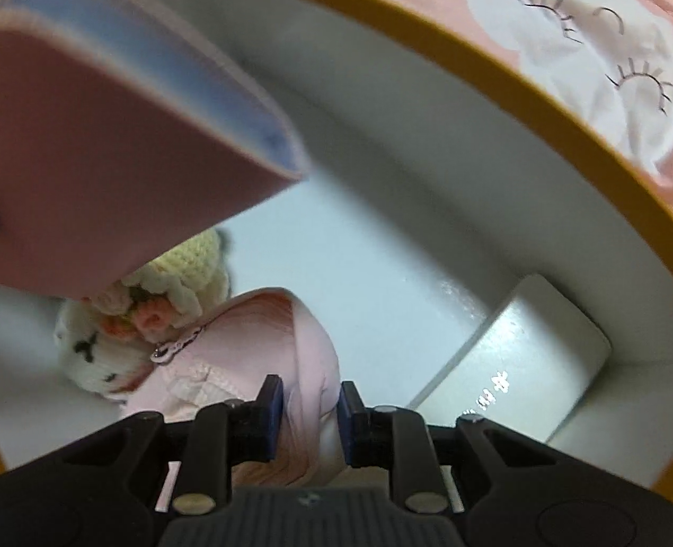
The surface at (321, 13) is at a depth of 12.9 centimetres.
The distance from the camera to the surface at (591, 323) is 14.7 centimetres.
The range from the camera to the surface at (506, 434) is 7.8 centimetres.
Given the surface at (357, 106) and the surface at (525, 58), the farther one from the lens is the surface at (525, 58).
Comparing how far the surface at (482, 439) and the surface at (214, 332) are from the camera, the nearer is the surface at (482, 439).
